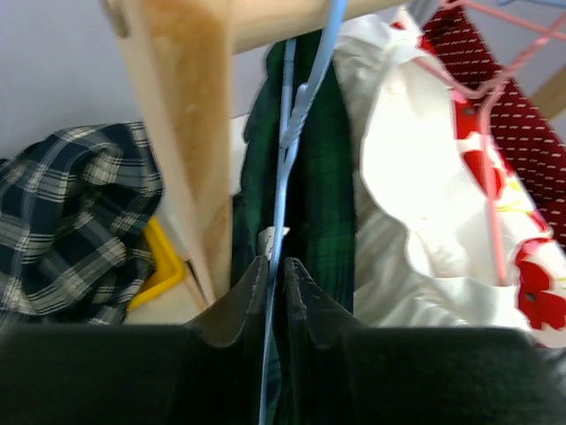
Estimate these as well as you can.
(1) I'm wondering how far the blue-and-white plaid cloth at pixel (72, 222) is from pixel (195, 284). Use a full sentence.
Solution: The vector from pixel (195, 284) to the blue-and-white plaid cloth at pixel (72, 222) has a length of 20.5 centimetres.
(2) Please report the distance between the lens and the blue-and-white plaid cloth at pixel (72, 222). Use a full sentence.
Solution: By my estimate, the blue-and-white plaid cloth at pixel (72, 222) is 49.9 centimetres from the camera.
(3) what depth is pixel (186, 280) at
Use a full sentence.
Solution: From the lens, pixel (186, 280) is about 56.8 centimetres away.
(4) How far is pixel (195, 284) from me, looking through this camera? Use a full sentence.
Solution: In this image, the depth of pixel (195, 284) is roughly 57.0 centimetres.
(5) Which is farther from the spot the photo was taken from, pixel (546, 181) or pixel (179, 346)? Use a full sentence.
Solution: Comparing pixel (179, 346) and pixel (546, 181), the more distant object is pixel (546, 181).
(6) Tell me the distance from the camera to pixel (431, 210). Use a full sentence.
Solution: From the viewpoint of this photo, pixel (431, 210) is 27.7 centimetres away.
